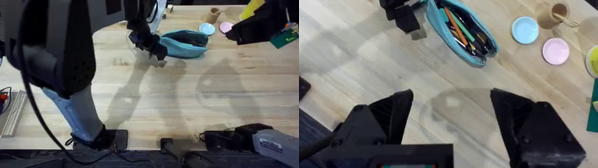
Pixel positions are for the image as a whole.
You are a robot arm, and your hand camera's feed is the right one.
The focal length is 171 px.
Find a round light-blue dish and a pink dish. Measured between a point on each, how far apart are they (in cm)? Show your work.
Round light-blue dish: pixel (525, 30), depth: about 49.9 cm
Pink dish: pixel (555, 50), depth: about 50.5 cm
Gap across the image: about 10.9 cm
Depth gap = 50.5 - 49.9 = 0.6 cm
Distance = sqrt(gap across the image^2 + depth gap^2) = sqrt(10.9^2 + 0.6^2) = 10.9 cm
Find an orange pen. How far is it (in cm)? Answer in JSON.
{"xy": [455, 25], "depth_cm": 45.7}
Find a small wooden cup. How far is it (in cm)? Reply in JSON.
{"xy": [553, 13], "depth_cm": 46.8}
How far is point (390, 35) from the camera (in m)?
0.493
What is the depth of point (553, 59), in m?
0.503
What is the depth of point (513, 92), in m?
0.507
